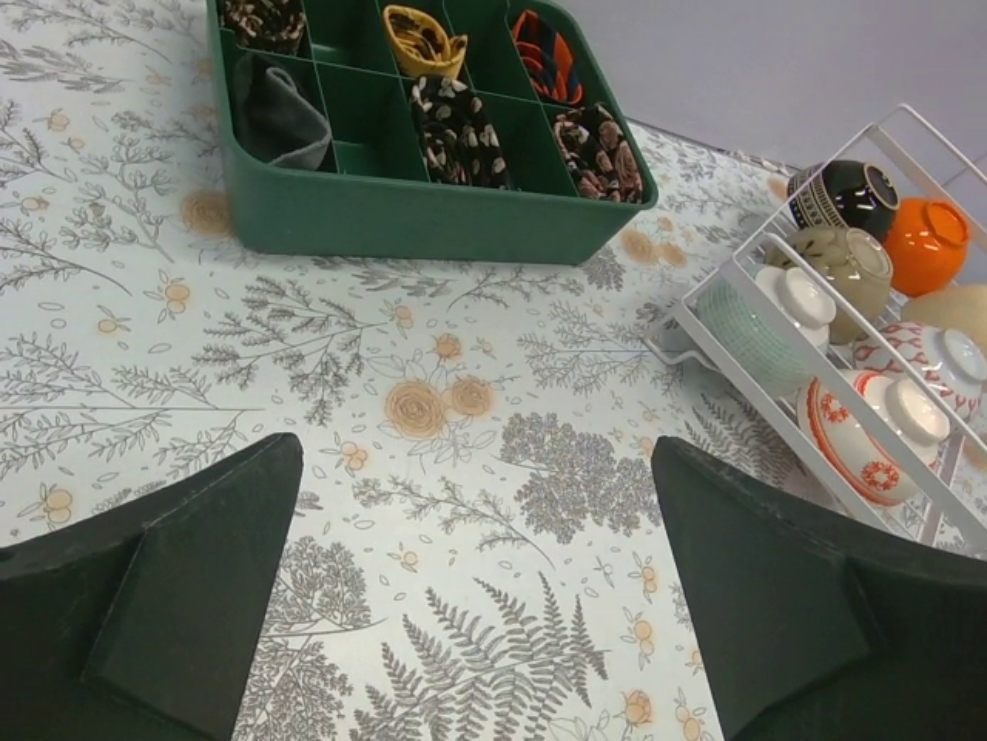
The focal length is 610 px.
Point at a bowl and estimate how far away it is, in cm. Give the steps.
Location: (927, 240)
Edges: (905, 294), (946, 201)
Apparent span = sqrt((946 - 905)^2 + (294 - 201)^2) = 102 px
Actual span ≈ 10.3 cm
Distance = focal length * actual span / apparent span = 610 * 10.3 / 102 = 61.6 cm
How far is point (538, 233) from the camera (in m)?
0.442
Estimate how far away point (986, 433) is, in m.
0.650
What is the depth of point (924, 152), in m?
0.773
